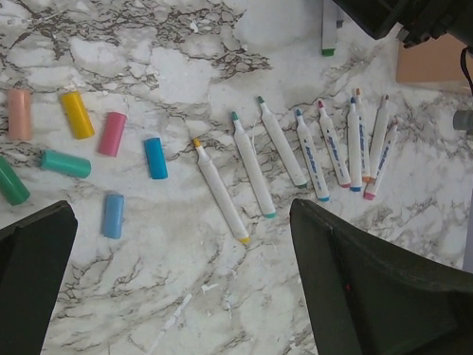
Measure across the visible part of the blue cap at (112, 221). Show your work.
Physical span: about 3.1 cm
Opposite edges: (111, 237), (115, 194)
Apparent span = sqrt((115 - 111)^2 + (237 - 194)^2) = 43 px
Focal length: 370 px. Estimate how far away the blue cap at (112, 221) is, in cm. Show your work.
Depth = focal length * physical span / apparent span = 370 * 3.1 / 43 = 26.7 cm
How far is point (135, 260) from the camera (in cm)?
28.7
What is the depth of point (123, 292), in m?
0.285
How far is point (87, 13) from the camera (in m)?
0.244
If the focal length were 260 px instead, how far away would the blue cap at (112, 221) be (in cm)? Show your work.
Depth = focal length * physical span / apparent span = 260 * 3.1 / 43 = 18.7 cm
